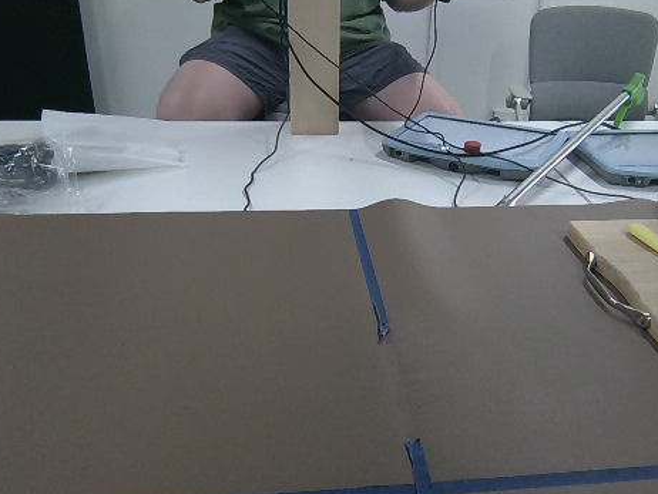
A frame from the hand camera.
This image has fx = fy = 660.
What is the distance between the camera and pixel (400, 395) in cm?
about 45.1 cm
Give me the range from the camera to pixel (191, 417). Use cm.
about 43.2 cm
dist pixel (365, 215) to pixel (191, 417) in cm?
about 33.8 cm
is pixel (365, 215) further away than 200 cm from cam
no
